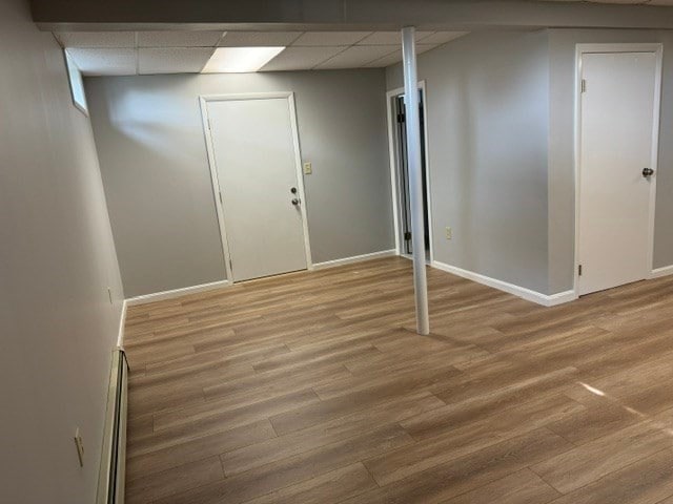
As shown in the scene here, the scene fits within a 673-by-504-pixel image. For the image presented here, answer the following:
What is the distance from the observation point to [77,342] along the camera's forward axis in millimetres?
2070

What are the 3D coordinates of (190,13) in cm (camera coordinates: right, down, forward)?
(-80, -132, 257)

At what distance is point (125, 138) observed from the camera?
4.69m

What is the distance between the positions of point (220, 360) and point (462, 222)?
2.74 meters

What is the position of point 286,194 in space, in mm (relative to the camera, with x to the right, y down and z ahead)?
(-582, -668, 5422)

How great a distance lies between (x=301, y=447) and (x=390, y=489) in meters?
0.52

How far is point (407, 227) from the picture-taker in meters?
5.93

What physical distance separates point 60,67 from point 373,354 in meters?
2.87

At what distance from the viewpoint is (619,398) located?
243 cm

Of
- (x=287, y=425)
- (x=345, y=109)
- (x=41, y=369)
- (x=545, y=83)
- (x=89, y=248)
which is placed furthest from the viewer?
(x=345, y=109)

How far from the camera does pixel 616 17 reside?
356cm

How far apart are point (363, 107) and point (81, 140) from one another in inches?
125

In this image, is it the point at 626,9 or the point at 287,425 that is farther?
the point at 626,9

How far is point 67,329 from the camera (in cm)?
193

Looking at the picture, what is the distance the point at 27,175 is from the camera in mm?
1726

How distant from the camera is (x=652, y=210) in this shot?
4.07 meters

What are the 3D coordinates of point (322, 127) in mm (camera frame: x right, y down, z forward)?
(-167, -1466, 5469)

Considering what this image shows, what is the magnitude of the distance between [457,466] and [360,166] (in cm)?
420

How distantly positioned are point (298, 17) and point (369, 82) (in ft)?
9.74

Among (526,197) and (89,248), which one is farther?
(526,197)

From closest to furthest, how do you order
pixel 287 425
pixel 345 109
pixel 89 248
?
pixel 287 425, pixel 89 248, pixel 345 109

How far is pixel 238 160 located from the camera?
203 inches
